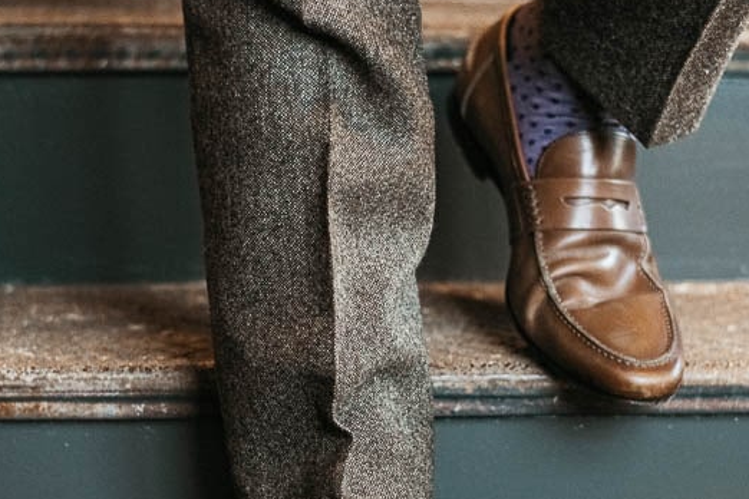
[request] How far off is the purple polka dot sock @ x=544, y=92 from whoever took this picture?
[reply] 1.22 metres
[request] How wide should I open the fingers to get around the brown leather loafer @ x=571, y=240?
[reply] 0.09 metres
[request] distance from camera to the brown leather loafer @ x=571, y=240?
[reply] 1.20 metres
